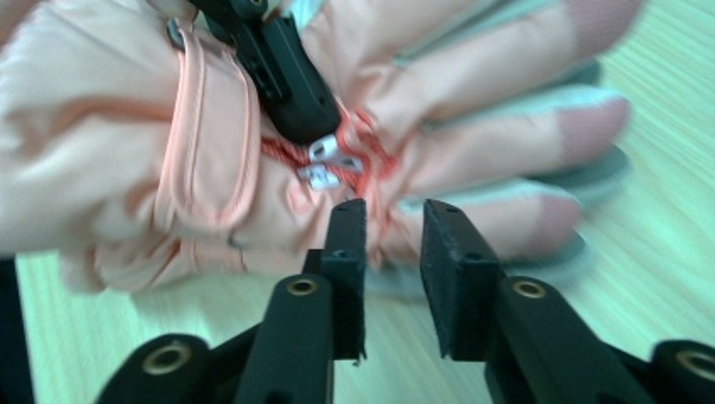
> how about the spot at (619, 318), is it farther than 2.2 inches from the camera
Yes.
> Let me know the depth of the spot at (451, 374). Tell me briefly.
Somewhere near 5.0 inches.
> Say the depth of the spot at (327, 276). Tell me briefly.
I'd say 2.8 inches.
